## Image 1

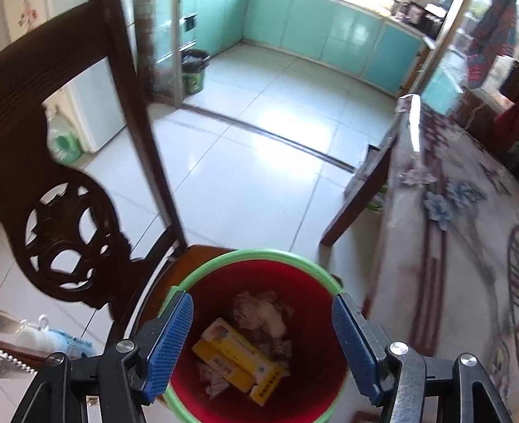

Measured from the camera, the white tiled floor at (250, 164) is 1332 millimetres away.
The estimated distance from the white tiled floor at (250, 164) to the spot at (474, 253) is 1154 millimetres.
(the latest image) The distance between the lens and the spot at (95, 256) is 310 millimetres.
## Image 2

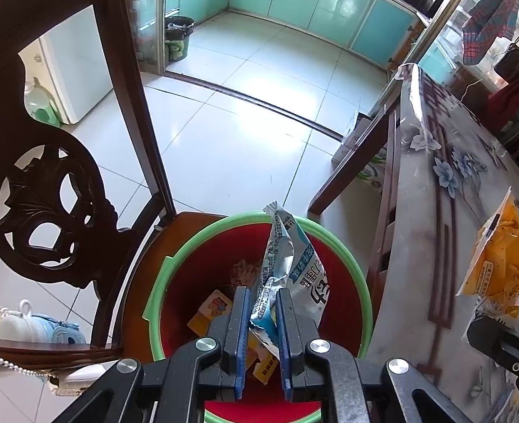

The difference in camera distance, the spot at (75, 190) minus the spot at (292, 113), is -1150 millimetres.
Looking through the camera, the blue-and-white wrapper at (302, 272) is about 158 millimetres away.
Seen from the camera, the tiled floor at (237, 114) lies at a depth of 1316 millimetres.
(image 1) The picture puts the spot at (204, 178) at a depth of 1238 millimetres.
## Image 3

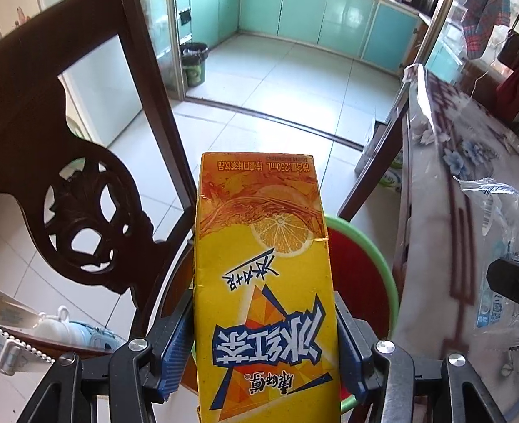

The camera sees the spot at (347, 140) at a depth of 1422 millimetres.
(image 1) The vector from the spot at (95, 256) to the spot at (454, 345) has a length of 482 millimetres.
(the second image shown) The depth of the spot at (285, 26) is 2066 millimetres.
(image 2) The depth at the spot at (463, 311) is 205 millimetres.
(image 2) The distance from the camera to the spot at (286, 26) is 2069 millimetres.
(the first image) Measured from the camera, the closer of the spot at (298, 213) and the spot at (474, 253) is the spot at (474, 253).
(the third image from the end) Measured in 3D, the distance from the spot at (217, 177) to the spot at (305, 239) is 521 millimetres.
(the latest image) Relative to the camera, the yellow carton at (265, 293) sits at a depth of 93 millimetres.
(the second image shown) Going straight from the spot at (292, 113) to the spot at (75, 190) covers 1335 millimetres.
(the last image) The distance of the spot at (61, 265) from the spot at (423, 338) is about 379 millimetres.
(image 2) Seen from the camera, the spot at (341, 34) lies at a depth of 1935 millimetres.
